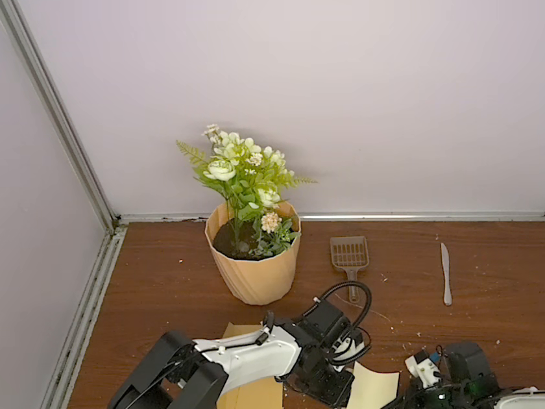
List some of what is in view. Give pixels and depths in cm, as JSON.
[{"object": "beige ribbed flower pot", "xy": [262, 281], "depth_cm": 96.6}, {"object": "artificial green white plant", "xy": [253, 185], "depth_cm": 87.8}]
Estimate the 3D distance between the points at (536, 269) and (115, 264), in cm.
102.6
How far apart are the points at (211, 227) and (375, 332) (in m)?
0.419
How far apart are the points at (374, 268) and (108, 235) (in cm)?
72.5
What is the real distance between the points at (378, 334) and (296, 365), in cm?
38.3
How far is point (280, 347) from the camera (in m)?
0.647
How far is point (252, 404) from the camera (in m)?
0.913
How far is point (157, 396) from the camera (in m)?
0.525
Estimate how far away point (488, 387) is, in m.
0.750
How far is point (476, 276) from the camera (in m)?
1.121
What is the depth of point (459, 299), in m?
1.075
